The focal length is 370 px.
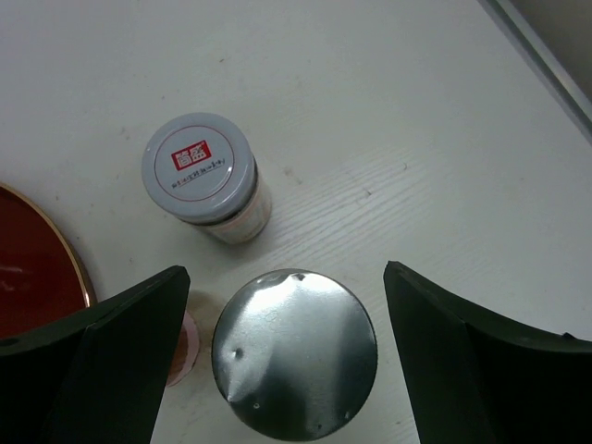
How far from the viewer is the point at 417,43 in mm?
321

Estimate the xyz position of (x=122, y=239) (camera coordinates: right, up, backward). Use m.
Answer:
(-0.140, -0.011, -0.290)

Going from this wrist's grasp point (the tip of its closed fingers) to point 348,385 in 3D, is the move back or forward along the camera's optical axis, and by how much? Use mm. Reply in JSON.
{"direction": "back", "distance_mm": 29}

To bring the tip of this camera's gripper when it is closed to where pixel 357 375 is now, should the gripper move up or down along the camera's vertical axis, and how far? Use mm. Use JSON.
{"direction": "down", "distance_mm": 31}

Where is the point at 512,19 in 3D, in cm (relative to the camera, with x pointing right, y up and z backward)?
(19.6, 18.7, -32.7)

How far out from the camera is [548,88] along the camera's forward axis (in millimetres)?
309

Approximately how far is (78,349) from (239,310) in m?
0.058

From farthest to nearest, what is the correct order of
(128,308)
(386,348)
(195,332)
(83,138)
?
(83,138) > (386,348) > (195,332) > (128,308)

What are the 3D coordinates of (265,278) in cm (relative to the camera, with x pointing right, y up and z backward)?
(-1.2, -1.9, -13.1)

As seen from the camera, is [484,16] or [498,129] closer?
[498,129]

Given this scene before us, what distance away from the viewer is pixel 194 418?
258mm

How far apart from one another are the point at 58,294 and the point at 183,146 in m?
0.171

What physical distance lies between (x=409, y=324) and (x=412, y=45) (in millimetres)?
287

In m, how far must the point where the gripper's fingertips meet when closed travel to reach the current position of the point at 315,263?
0.132

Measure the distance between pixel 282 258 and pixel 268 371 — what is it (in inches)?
6.35

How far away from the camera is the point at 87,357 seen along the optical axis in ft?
0.259

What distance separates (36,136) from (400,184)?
0.314 m

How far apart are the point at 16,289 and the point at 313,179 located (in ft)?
0.810

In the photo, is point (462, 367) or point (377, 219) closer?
point (462, 367)

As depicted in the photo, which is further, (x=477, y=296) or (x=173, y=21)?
(x=173, y=21)

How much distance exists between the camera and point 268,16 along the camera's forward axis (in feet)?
1.093

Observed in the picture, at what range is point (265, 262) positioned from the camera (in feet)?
0.923

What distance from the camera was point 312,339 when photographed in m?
0.124

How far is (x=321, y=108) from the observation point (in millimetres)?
309

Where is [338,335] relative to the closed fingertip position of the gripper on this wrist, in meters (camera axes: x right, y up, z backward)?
(0.019, -0.018, 0.025)

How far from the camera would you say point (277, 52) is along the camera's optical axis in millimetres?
324

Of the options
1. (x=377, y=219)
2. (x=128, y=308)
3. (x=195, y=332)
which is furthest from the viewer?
(x=377, y=219)
